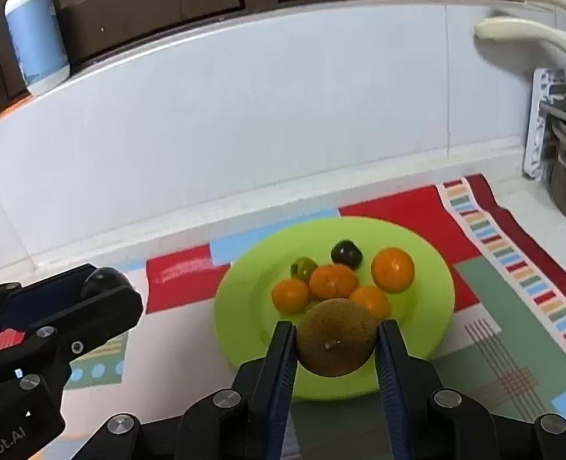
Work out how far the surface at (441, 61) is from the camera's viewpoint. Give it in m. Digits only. 0.351
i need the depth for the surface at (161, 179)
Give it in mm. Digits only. 391
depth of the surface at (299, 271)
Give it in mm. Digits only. 335
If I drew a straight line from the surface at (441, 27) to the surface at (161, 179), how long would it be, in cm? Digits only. 36.0
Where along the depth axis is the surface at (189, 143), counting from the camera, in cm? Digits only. 37.4
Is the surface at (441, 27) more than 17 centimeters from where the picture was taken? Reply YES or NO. YES
